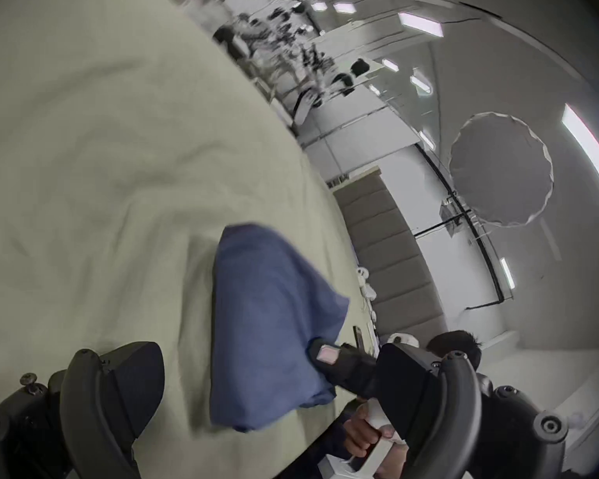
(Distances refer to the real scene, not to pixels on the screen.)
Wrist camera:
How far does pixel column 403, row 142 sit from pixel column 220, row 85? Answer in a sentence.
It comes to 301.4 centimeters.
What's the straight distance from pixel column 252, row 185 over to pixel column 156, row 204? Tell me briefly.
Close to 19.8 centimeters.
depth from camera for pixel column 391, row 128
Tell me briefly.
Somewhere near 291.7 centimeters.
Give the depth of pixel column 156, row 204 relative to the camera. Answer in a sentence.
It's roughly 14.1 centimeters from the lens.
